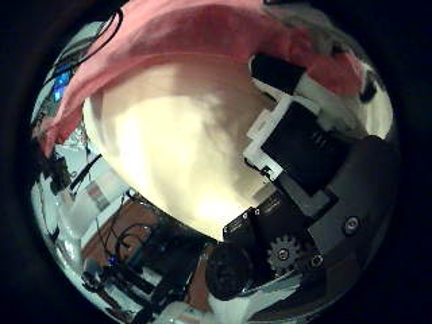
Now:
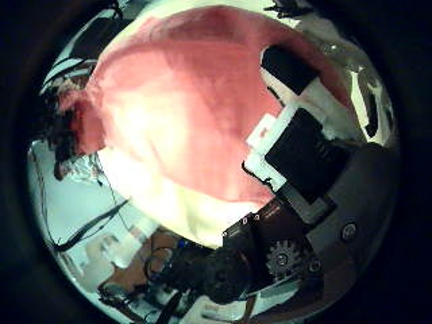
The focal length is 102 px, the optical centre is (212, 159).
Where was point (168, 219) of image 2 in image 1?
[128, 164]
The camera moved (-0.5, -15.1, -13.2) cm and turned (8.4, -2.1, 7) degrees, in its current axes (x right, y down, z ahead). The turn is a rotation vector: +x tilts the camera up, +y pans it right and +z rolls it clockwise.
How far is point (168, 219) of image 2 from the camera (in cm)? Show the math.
Same point in image 1: (128, 164)
Lens distortion: too large to triangulate
Depth by eye ≈ 29.8 cm
